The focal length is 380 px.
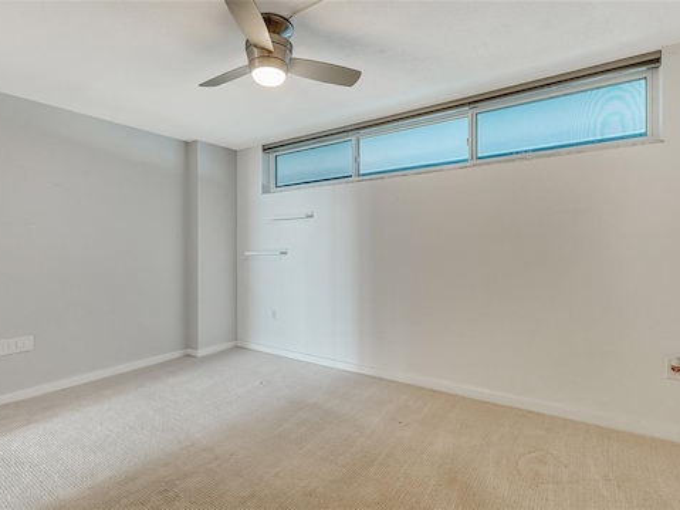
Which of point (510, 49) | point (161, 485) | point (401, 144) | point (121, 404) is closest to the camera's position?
point (161, 485)

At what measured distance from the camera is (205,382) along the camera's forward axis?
3217 mm

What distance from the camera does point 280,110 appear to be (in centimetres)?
317

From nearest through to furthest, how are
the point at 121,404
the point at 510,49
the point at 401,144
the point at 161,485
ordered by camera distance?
the point at 161,485, the point at 510,49, the point at 121,404, the point at 401,144

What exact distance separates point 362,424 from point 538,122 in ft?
7.96

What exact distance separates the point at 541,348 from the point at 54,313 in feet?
12.3

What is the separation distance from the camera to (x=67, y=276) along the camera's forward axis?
10.1 ft

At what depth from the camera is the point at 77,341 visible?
3159 millimetres

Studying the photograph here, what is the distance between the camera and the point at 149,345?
3717 mm

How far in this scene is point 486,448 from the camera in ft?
7.43

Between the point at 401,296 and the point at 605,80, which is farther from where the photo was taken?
the point at 401,296

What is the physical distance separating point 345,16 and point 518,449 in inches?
99.2

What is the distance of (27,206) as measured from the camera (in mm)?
2850

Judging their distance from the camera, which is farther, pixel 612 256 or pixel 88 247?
pixel 88 247

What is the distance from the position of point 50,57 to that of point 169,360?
9.18 ft

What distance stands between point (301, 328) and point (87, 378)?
1958 millimetres

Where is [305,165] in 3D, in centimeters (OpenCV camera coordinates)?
(-37, -95, 408)

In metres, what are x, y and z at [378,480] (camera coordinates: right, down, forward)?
(0.18, 1.12, 1.93)

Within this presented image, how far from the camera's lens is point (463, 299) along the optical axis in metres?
3.03

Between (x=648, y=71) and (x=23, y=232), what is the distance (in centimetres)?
445

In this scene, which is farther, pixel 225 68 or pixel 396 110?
pixel 396 110

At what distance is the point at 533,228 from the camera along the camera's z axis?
277 cm

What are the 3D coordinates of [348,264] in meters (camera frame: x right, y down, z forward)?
(0.07, 0.09, 3.62)
